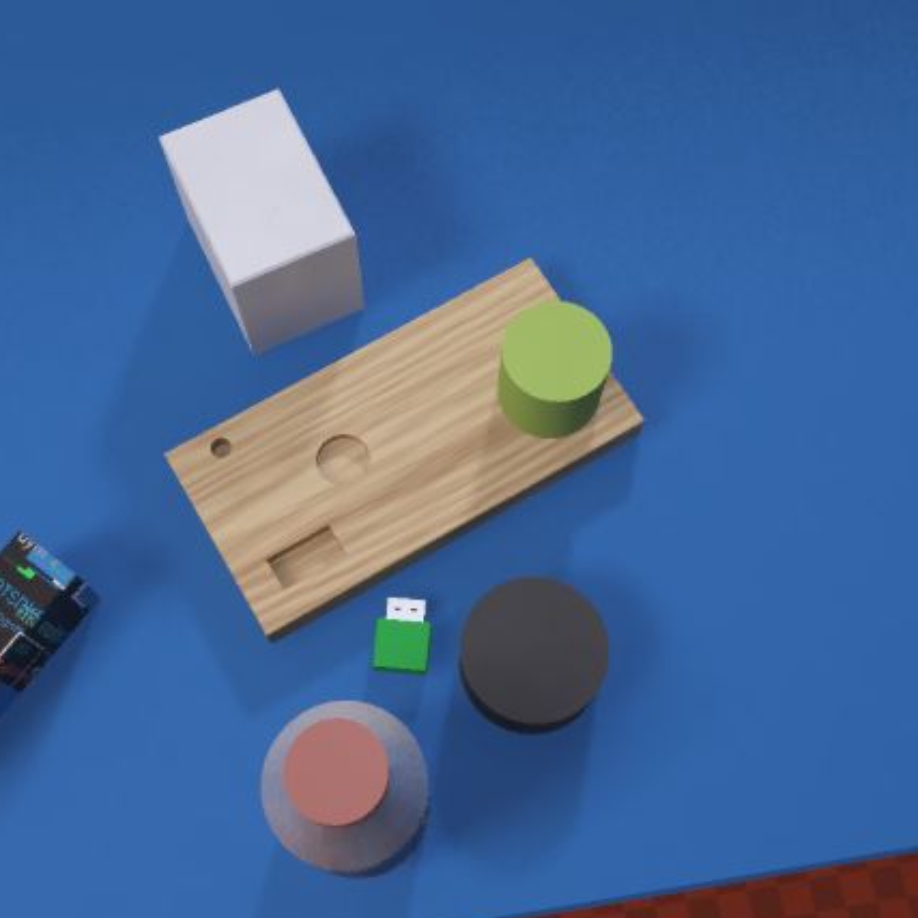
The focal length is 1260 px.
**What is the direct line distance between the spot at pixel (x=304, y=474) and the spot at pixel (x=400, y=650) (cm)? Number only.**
8

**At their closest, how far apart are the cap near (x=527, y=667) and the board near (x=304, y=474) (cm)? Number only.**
3

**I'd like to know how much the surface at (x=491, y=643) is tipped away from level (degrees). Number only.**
0

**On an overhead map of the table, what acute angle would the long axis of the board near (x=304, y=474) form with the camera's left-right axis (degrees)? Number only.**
31

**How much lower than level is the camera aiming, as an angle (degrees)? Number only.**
69

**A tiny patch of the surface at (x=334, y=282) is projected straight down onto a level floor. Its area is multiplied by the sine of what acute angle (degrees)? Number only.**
0

